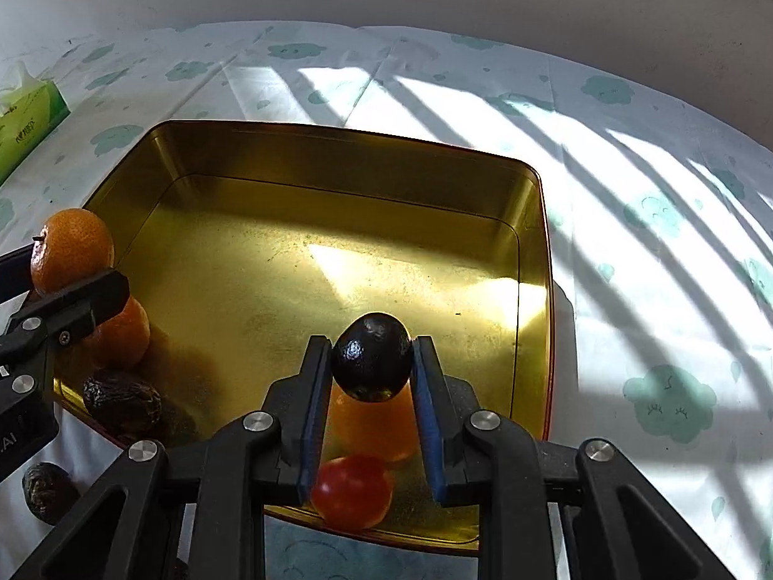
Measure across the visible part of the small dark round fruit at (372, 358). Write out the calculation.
Real size ≈ 2.7 cm
Opposite edges: (348, 395), (398, 320)
Apparent size = √((398 - 348)² + (395 - 320)²) = 90 px
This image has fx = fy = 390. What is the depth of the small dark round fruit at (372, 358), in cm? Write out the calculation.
Distance from the camera = focal length × real size / apparent size = 390 × 2.7 / 90 = 11.7 cm
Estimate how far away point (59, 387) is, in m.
0.15
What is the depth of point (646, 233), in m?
0.22
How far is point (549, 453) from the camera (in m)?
0.07
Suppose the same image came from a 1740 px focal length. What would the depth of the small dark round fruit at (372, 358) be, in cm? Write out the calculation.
Distance from the camera = focal length × real size / apparent size = 1740 × 2.7 / 90 = 52.2 cm
